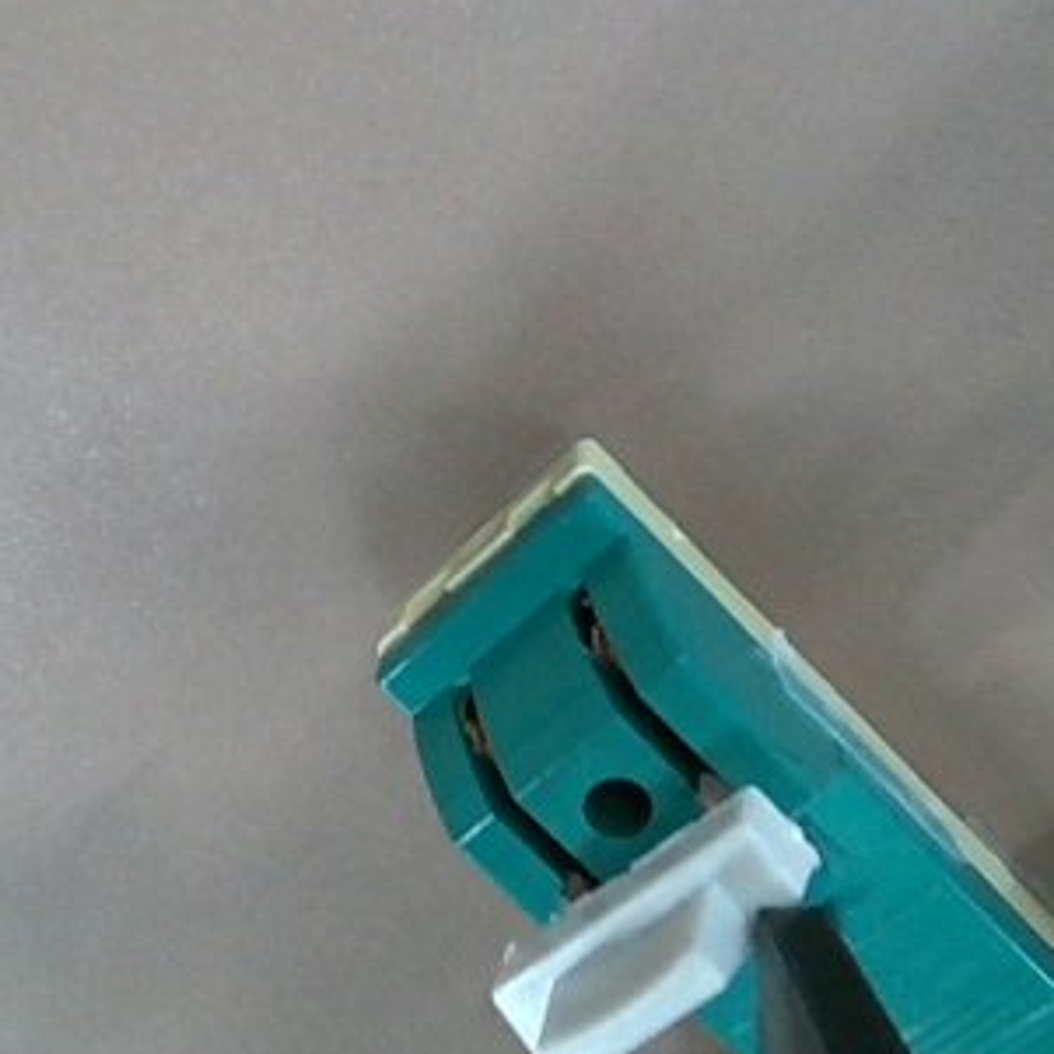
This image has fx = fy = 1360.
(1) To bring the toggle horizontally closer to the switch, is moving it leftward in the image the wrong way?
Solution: yes
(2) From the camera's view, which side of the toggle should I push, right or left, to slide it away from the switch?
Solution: right
